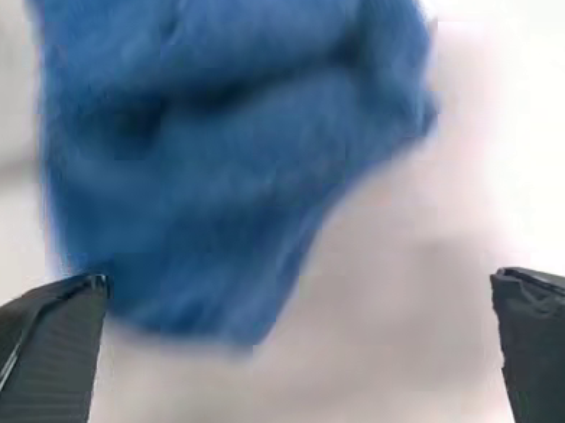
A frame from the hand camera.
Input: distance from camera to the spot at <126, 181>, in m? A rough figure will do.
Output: I'd estimate 0.10 m.
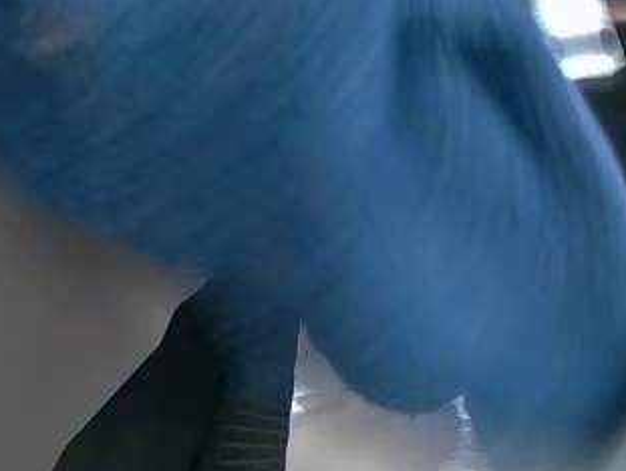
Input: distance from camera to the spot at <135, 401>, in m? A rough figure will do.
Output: I'd estimate 0.07 m.
